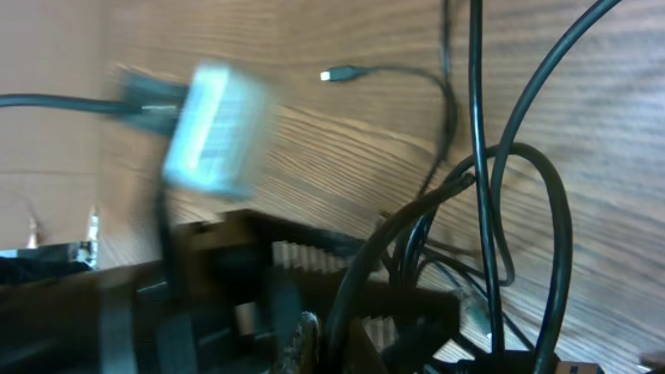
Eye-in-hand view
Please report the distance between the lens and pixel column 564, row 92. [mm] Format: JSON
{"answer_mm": 246}
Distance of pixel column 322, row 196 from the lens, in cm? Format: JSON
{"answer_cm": 38.7}
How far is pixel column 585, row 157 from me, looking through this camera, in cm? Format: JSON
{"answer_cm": 23.9}
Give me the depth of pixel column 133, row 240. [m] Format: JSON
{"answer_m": 0.695}
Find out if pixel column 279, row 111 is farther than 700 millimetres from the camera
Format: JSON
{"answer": false}
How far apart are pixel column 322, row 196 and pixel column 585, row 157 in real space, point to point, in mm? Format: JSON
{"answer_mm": 226}
